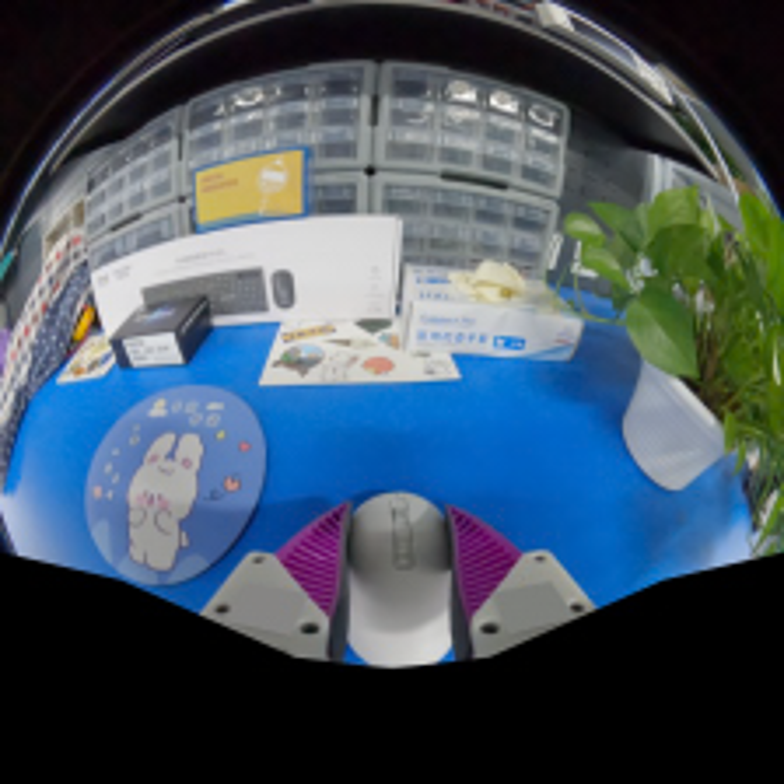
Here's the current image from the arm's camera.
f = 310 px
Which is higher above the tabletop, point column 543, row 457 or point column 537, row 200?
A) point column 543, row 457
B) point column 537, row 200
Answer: B
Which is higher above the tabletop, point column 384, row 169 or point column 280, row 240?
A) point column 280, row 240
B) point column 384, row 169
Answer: B
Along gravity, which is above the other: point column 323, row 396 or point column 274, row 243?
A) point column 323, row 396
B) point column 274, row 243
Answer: B
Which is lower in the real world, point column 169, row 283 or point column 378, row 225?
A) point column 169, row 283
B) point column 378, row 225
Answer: A
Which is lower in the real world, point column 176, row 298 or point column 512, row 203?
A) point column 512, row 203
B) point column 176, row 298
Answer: B
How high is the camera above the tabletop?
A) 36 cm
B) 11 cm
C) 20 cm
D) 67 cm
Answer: C
